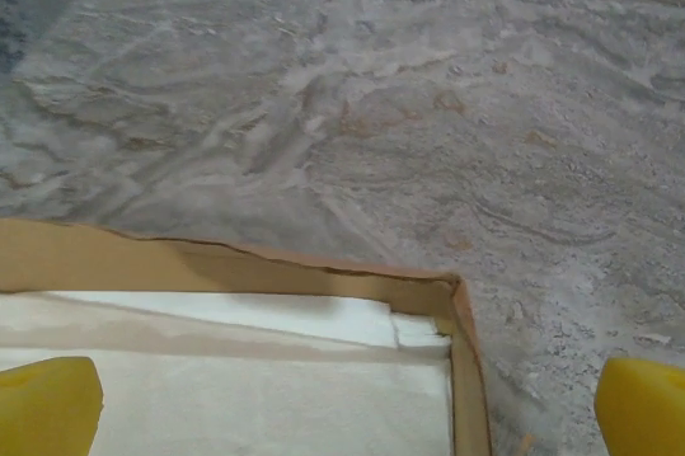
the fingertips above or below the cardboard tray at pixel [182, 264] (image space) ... below
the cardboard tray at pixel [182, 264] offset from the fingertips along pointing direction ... 45 millimeters
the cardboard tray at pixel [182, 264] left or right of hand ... left
